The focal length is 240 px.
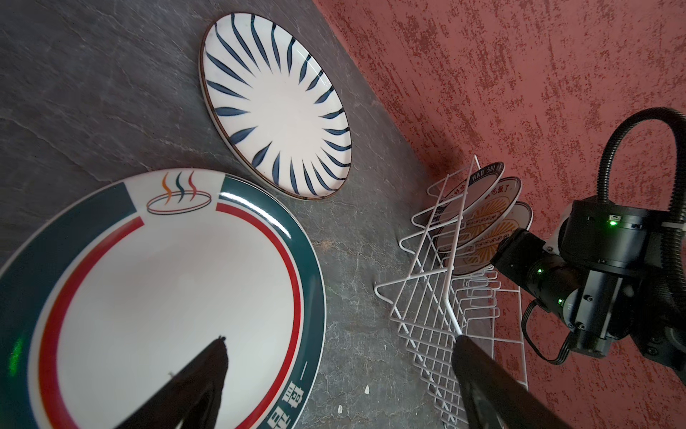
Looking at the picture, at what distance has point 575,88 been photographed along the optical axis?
437 mm

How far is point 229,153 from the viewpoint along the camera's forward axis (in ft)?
0.73

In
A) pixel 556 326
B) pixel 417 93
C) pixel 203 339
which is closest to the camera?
pixel 203 339

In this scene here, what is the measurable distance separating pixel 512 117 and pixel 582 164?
0.722 feet

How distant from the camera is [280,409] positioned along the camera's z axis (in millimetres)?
183

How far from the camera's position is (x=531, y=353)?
0.71 metres

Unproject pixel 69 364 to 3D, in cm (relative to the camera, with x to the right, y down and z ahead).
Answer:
(-13.1, 6.8, 11.6)

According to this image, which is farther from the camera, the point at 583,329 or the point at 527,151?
the point at 527,151

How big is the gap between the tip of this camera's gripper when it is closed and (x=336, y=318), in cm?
19.3

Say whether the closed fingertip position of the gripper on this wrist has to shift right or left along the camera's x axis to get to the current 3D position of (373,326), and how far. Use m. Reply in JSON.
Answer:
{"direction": "right", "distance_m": 0.045}

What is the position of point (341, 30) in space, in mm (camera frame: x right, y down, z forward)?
(1, -318, 451)

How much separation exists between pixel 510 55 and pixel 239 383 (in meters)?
0.58

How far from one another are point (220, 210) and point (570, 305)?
34.0 centimetres

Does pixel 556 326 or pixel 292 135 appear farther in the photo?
pixel 556 326

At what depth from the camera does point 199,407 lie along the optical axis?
8.0cm

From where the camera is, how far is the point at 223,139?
0.20 m

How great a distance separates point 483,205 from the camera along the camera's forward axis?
0.45 m

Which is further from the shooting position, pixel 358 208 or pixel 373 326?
pixel 358 208

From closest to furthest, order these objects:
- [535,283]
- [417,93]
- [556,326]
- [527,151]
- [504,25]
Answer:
[535,283], [504,25], [417,93], [527,151], [556,326]

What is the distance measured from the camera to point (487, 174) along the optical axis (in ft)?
1.53

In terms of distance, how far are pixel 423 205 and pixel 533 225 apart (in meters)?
0.46

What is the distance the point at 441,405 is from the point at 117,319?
0.47m

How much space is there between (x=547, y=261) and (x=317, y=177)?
0.30 metres

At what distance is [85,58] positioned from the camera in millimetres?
162

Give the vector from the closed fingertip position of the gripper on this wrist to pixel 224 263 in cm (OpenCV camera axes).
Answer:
(-8.8, -1.5, 9.1)

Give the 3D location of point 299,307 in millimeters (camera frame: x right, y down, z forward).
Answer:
(-38, 82, 224)

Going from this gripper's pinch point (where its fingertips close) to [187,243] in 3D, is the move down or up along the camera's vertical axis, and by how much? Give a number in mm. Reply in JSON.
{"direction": "up", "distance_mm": 31}
